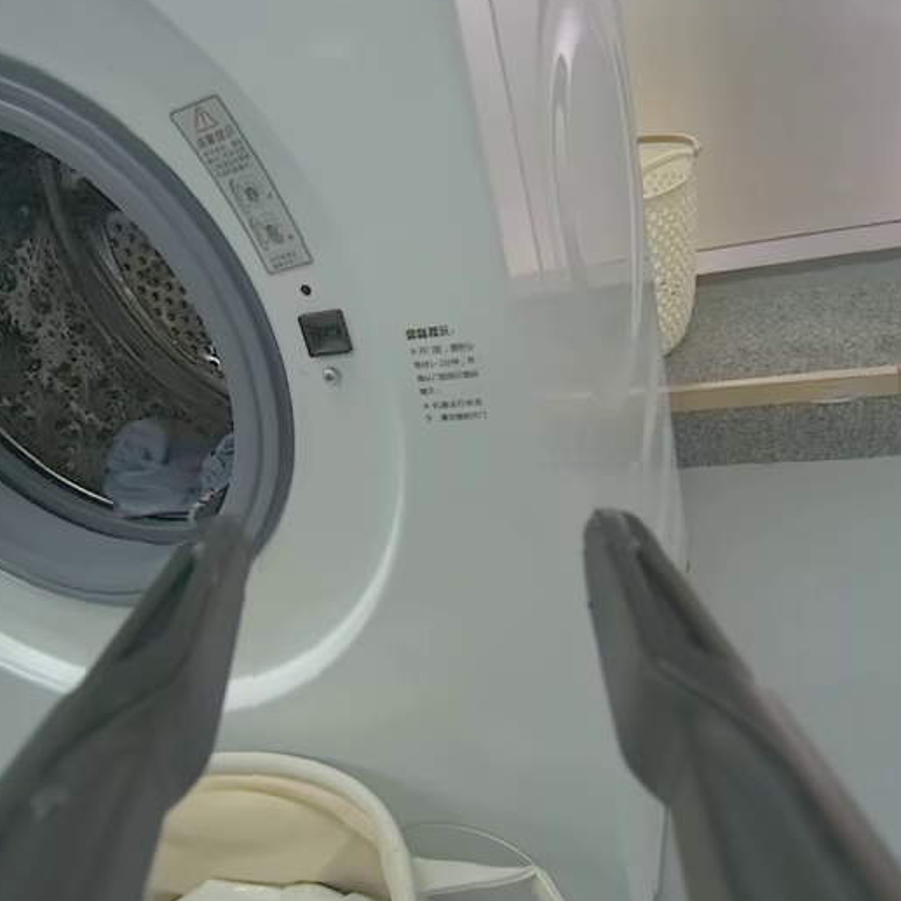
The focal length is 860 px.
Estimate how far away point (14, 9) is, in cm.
38.4
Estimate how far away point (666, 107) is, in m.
1.240
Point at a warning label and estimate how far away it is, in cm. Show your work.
Location: (206, 121)
Endpoints: (194, 103), (295, 266)
Size in pixels = √((295 - 194)² + (266 - 103)²) = 192 px
True size ≈ 8.4 cm
Distance = focal length · true size / size in pixels = 860 · 8.4 / 192 = 37.6 cm
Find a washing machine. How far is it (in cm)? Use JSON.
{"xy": [67, 112], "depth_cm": 39.9}
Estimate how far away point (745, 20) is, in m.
1.156
